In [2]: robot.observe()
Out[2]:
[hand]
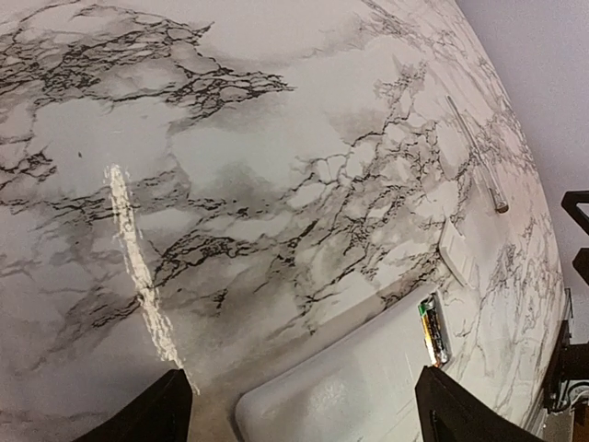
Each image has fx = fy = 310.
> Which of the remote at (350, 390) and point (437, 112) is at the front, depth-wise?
the remote at (350, 390)
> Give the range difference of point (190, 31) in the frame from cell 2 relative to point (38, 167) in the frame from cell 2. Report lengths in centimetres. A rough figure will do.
5 centimeters
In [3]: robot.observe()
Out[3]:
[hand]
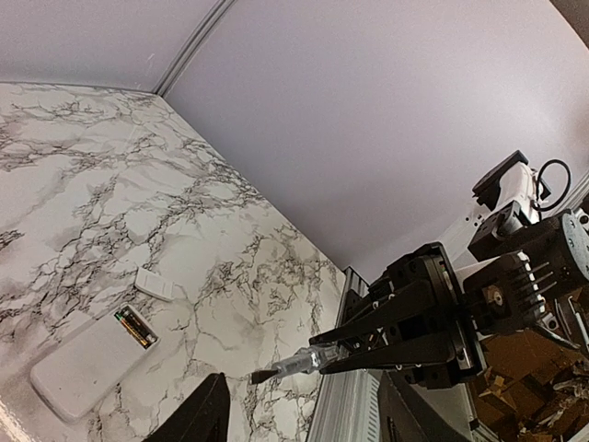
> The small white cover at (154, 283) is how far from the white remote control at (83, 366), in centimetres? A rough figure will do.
15 centimeters
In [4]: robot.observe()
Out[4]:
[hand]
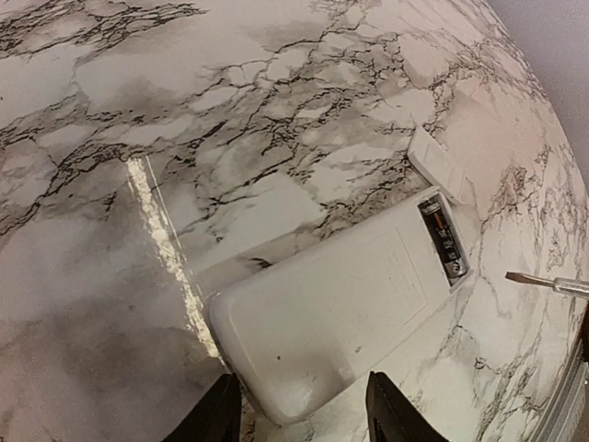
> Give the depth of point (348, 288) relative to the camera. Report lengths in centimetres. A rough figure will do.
11 centimeters
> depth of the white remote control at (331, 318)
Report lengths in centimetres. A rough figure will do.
11 centimeters
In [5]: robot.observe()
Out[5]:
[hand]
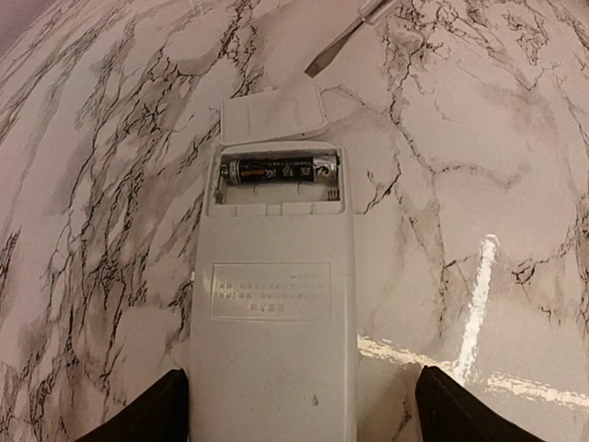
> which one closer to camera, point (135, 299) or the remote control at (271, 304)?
the remote control at (271, 304)
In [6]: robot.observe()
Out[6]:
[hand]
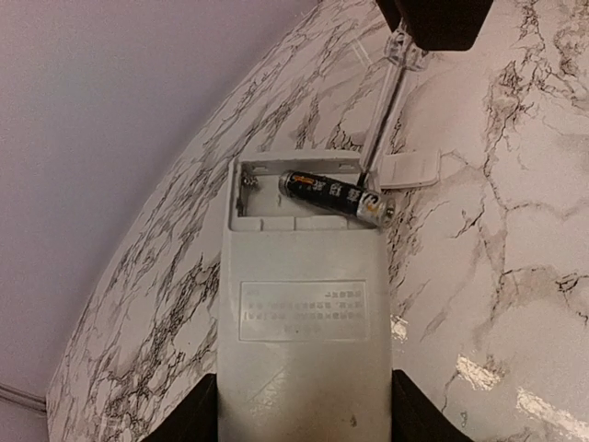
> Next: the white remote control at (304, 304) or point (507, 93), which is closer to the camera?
the white remote control at (304, 304)
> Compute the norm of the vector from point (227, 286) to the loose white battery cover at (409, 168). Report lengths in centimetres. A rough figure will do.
17 centimeters
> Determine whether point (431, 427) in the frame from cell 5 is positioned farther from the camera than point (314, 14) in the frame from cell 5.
no
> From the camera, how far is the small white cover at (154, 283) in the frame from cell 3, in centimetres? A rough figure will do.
33 centimeters
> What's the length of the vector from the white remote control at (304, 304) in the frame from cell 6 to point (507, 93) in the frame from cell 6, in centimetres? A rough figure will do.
23 centimeters
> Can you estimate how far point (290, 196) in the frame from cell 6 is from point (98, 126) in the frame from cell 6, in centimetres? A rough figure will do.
52 centimeters
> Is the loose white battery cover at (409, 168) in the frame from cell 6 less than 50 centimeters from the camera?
yes
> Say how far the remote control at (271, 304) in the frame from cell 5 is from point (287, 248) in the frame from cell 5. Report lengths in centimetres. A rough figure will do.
2 centimeters
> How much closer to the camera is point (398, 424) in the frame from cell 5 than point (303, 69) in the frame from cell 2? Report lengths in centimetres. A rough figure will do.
7 centimeters
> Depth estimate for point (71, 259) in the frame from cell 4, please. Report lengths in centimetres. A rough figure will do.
9 centimeters
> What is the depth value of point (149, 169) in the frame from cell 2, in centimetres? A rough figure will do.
11 centimeters
